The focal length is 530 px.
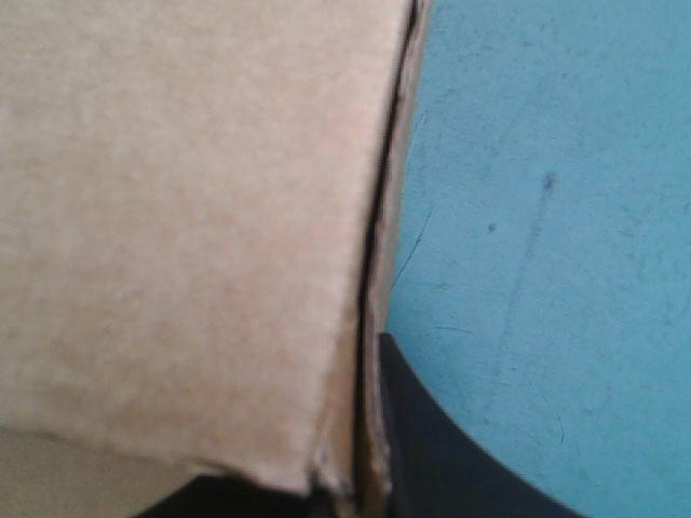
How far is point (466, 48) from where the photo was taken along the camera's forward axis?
0.29 m

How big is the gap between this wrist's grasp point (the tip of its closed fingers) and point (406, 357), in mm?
145

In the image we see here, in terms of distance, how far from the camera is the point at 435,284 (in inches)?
10.52

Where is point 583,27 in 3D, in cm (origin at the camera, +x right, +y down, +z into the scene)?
(12.8, -11.1, 28.9)

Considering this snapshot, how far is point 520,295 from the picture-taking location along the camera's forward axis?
26.5 centimetres

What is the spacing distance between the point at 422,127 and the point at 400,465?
22.9cm

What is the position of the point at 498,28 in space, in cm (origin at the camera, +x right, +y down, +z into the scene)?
(8.3, -11.1, 29.0)

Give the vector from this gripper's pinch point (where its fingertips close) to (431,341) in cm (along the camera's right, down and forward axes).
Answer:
(4.1, 2.1, 14.0)

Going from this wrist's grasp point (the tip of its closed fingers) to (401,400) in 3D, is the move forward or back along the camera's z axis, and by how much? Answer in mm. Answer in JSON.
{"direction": "back", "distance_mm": 33}

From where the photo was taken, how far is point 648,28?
28.8cm

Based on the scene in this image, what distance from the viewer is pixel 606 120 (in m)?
0.28

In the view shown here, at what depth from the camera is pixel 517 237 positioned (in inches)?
10.63

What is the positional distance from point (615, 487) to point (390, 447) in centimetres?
22.6

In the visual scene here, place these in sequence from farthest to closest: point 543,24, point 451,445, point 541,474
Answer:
point 543,24
point 541,474
point 451,445

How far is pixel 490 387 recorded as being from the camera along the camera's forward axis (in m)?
0.26

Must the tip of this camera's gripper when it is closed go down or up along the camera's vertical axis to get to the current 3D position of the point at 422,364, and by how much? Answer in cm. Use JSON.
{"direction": "down", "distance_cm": 3.2}

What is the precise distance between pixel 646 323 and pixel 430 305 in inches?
4.10

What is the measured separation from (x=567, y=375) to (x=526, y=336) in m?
0.03

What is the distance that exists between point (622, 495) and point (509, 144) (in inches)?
6.94

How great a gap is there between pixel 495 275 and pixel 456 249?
23mm

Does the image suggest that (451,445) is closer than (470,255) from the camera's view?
Yes

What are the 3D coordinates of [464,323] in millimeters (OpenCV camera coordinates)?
(59, 44, 264)

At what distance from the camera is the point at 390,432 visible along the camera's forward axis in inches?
3.22

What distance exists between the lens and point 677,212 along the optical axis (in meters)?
0.27

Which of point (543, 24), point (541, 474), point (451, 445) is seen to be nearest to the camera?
point (451, 445)

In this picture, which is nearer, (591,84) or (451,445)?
(451,445)
